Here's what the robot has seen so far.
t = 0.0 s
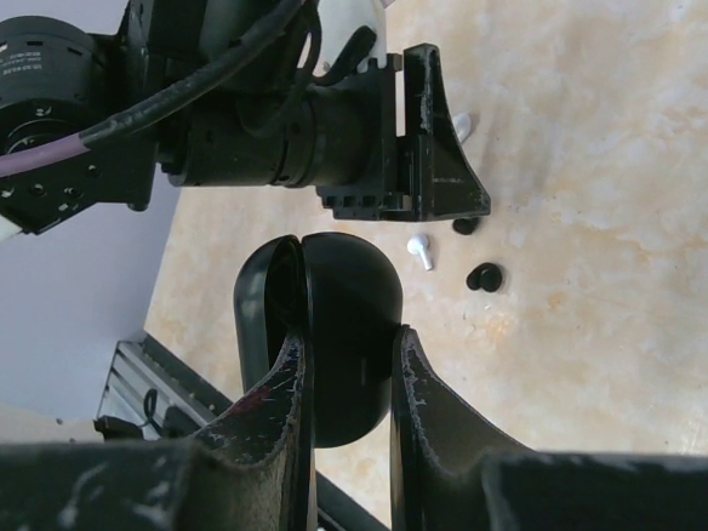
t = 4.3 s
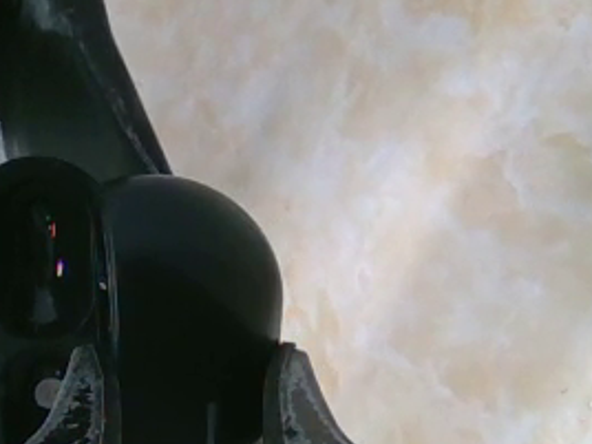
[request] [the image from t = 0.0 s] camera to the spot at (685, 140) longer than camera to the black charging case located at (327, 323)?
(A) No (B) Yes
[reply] B
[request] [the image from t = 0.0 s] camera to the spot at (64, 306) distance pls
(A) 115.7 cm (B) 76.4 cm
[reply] B
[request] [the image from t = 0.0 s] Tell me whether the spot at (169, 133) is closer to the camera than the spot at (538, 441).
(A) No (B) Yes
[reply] B
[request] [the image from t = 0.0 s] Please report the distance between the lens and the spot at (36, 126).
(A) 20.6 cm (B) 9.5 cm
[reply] A
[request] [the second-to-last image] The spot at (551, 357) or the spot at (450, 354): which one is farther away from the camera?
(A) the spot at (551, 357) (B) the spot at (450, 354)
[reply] B
